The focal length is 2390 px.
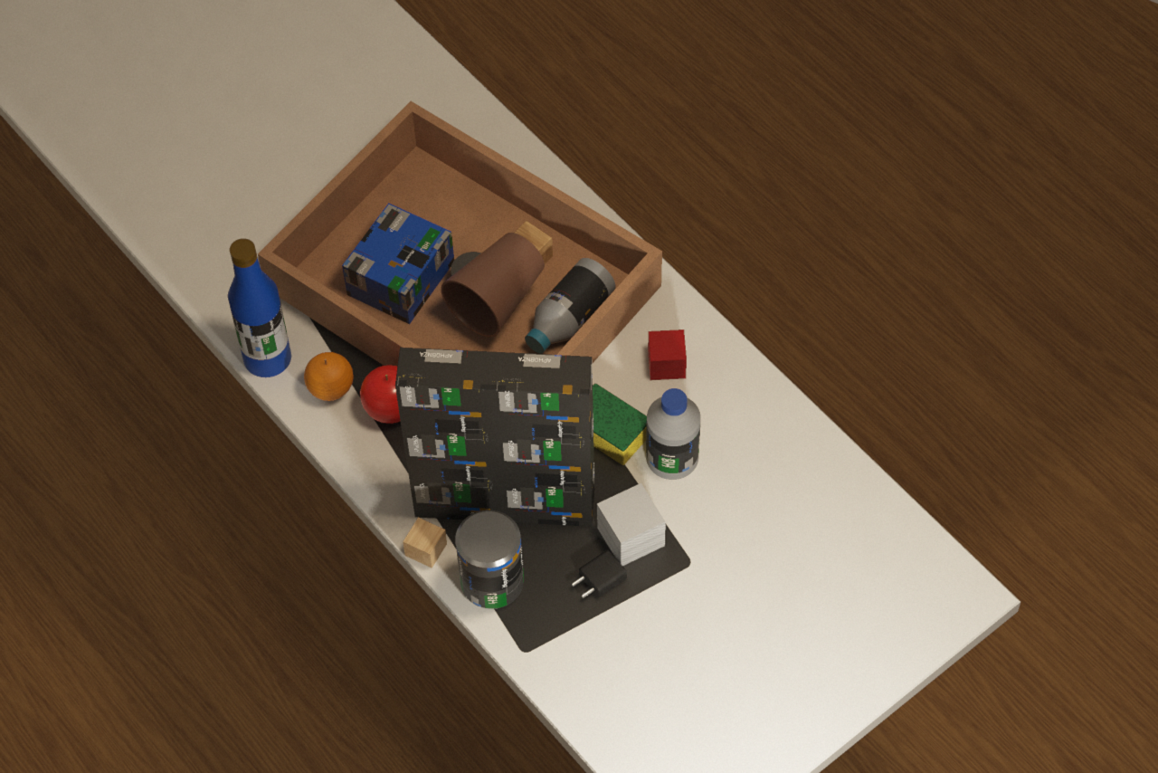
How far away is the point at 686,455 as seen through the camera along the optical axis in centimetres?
281.5

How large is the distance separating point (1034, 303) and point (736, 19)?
0.786 metres

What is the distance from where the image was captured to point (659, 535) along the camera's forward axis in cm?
277.8

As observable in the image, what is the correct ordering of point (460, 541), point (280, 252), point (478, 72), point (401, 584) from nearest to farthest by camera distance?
1. point (460, 541)
2. point (280, 252)
3. point (401, 584)
4. point (478, 72)

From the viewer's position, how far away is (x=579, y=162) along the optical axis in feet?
13.631

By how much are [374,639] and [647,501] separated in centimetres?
101.4

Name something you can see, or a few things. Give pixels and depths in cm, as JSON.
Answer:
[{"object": "sponge", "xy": [616, 425], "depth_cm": 285.0}, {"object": "can", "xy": [489, 558], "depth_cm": 267.6}]

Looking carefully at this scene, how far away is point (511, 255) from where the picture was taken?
2902 mm

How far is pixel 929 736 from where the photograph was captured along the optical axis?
357.0 centimetres

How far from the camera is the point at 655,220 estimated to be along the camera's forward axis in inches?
160.86

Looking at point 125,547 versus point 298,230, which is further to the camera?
point 125,547

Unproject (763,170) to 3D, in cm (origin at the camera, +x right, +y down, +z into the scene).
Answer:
(31.9, -37.4, 413.9)

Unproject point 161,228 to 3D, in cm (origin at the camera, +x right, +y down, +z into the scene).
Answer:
(-53.6, -20.3, 306.5)

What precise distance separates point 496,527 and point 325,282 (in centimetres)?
48.3

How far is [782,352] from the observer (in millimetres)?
3938

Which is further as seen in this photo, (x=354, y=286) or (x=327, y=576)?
(x=327, y=576)

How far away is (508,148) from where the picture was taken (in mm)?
3125

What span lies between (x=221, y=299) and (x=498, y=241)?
1.206 feet
